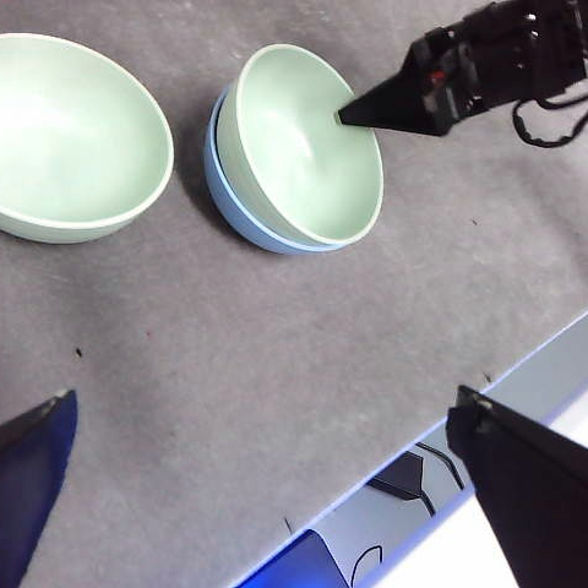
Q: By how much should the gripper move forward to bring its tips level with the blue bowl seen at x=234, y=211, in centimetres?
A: 26.3 centimetres
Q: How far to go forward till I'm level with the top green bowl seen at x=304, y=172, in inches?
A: 13.7 inches
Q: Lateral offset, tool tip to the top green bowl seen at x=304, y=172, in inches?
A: right: 1.2 inches
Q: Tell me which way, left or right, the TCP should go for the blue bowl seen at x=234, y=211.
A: left
